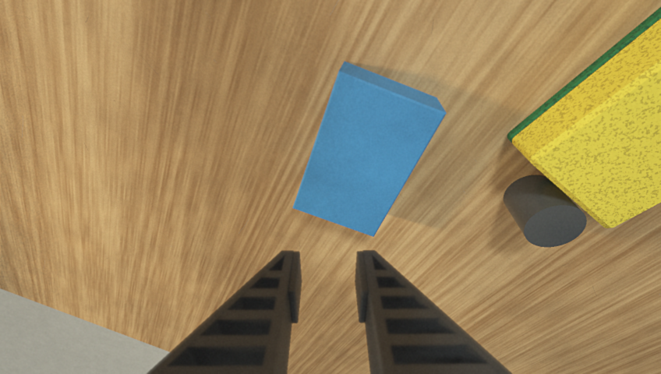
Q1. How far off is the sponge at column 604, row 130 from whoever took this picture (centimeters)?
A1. 12.0 cm

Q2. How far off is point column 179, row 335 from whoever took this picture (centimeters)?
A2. 32.4 cm

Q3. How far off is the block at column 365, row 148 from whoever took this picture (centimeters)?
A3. 14.3 cm

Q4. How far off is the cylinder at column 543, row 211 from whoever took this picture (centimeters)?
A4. 14.5 cm

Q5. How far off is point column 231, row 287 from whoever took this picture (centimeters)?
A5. 26.4 cm

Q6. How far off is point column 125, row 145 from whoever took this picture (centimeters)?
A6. 19.5 cm

